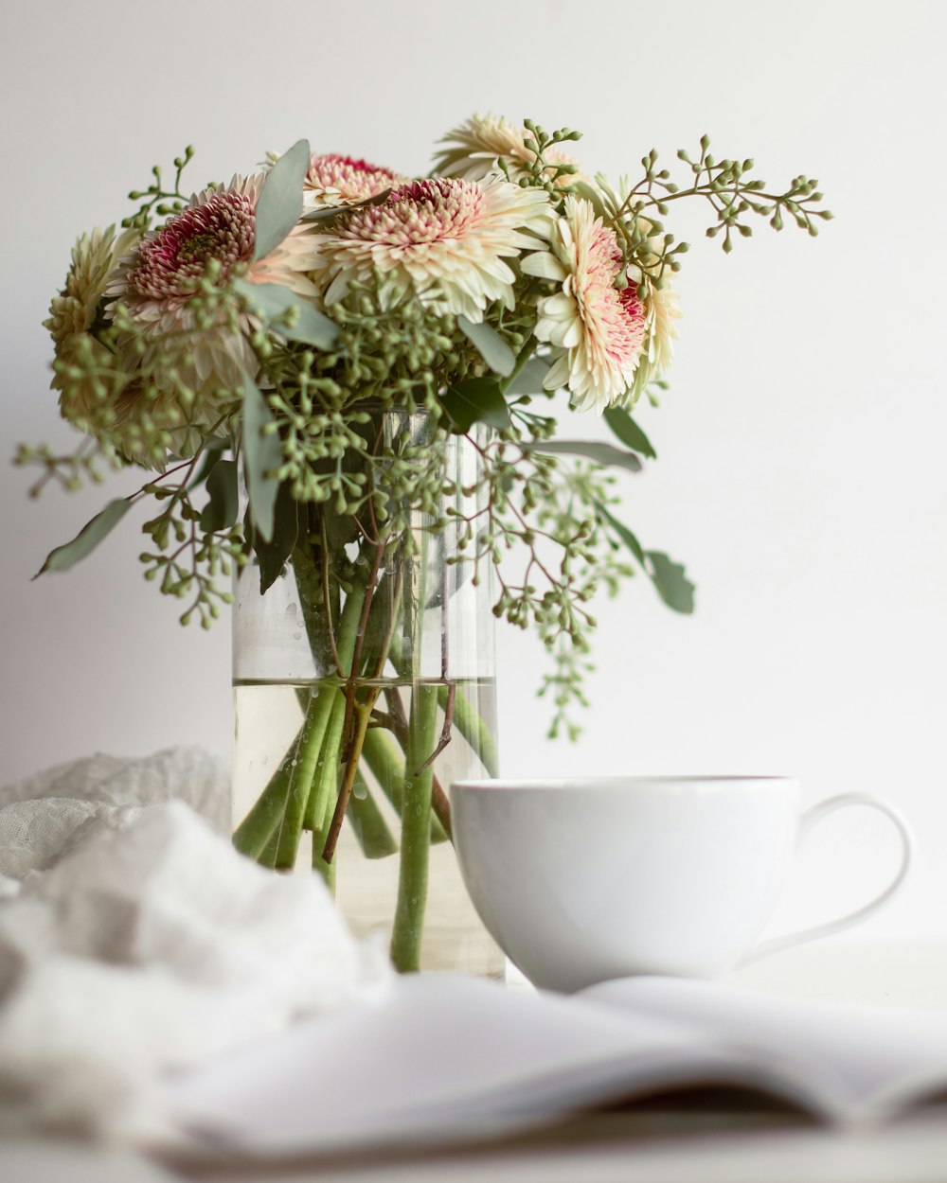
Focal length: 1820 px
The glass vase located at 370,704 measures 0.084 m across.
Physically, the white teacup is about 0.131 m in length.
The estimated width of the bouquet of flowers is 0.247 m.
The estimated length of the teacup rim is 0.109 m.
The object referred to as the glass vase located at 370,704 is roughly 0.182 m long.
